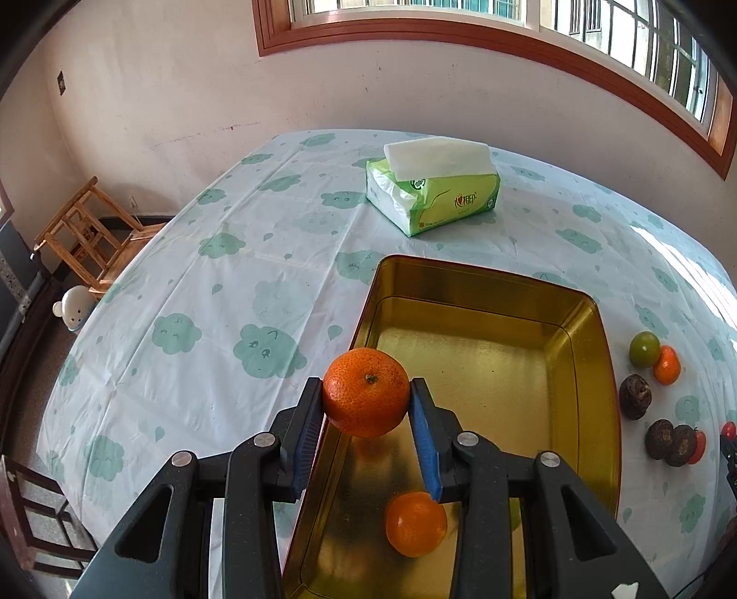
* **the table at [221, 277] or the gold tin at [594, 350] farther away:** the table
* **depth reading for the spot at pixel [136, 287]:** 26.9 centimetres
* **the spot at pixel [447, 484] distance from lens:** 6.2 centimetres
